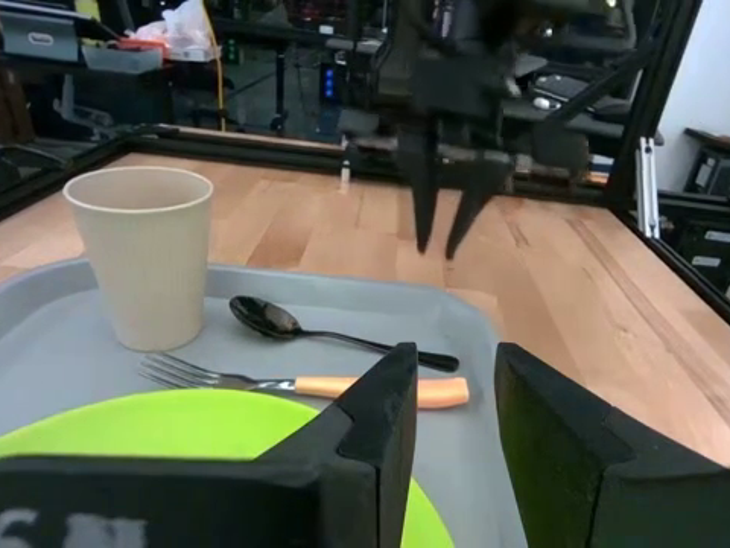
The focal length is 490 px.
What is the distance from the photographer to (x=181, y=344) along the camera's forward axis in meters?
0.350

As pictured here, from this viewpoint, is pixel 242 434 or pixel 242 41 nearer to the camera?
pixel 242 434

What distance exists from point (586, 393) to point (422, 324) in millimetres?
330

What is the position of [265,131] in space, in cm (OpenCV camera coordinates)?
(-68.2, -98.7, 349.1)

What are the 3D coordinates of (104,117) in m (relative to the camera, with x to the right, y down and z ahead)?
(-1.217, -0.732, 2.419)

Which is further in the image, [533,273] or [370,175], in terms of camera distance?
[370,175]

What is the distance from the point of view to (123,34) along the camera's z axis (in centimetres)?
186.1

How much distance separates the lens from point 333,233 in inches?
21.07

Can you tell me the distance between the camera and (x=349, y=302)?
1.348ft

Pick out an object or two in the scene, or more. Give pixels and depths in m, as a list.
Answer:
- cup (143, 253): 0.294 m
- fork (300, 382): 0.323 m
- spoon (272, 320): 0.366 m

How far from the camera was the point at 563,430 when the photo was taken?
0.064m

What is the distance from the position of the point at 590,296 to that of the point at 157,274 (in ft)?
1.255

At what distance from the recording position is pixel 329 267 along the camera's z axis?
0.472 metres

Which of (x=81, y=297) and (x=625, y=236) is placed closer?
(x=81, y=297)

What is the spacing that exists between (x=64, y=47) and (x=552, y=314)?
174.7 centimetres

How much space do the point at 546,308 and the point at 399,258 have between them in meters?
0.154

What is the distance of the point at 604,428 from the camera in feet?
0.207

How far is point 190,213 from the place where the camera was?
29.6 cm
